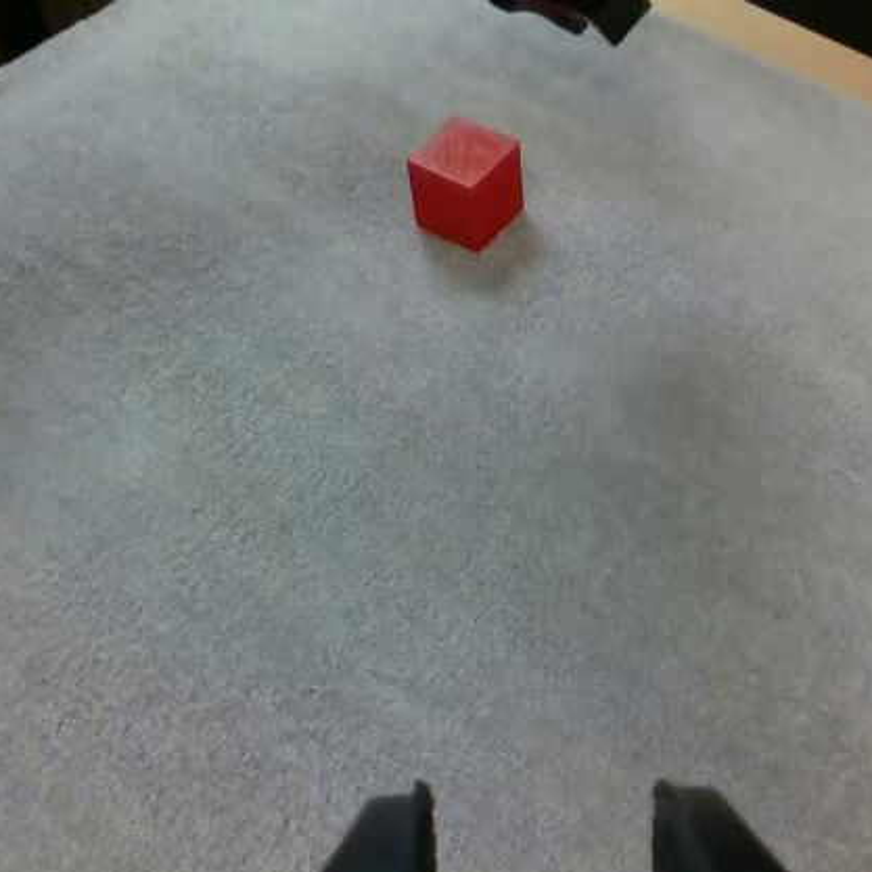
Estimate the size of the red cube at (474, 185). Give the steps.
True span: about 6.1 cm
Opposite edges: (410, 157), (522, 207)
Apparent span = sqrt((522 - 410)^2 + (207 - 157)^2) = 123 px
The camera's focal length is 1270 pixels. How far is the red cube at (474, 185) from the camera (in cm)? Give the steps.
Depth = focal length * true span / apparent span = 1270 * 6.1 / 123 = 63.0 cm
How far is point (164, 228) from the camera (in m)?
0.64
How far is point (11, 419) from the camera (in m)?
0.57
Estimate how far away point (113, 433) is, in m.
0.56
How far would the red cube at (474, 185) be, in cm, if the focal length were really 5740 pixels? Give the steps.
Depth = focal length * true span / apparent span = 5740 * 6.1 / 123 = 284.7 cm
